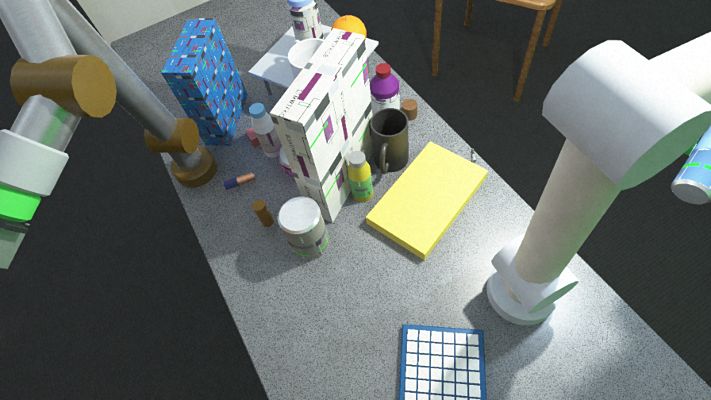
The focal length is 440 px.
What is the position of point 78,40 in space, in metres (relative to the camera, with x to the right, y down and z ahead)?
(-0.373, -0.214, 0.590)

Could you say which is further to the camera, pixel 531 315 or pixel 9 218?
pixel 531 315

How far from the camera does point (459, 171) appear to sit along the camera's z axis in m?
0.855

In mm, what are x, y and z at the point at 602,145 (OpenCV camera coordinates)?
(195, -43, 346)

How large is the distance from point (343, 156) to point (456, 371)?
401 mm

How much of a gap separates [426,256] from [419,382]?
0.215 m

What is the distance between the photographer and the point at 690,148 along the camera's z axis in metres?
0.655

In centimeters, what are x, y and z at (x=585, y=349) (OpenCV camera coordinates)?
(35.9, 23.4, 68.7)

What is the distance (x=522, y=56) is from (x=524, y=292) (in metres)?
1.659

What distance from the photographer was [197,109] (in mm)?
894

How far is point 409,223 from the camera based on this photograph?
806 mm

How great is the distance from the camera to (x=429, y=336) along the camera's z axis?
0.708 m

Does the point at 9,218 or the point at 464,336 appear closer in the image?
the point at 9,218

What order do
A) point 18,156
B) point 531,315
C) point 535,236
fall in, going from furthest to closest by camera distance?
1. point 531,315
2. point 535,236
3. point 18,156

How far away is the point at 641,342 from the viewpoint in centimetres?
68.4

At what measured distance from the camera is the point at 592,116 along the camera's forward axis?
347 mm

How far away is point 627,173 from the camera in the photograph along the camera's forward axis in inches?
13.32

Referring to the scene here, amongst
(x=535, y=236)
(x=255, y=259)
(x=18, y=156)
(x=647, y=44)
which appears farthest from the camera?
(x=647, y=44)

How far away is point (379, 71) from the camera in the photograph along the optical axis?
0.869 metres

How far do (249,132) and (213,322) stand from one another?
2.638 feet

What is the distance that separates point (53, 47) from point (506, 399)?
0.750 meters

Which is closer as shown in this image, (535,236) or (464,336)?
(535,236)

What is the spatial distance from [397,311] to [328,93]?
1.243 ft
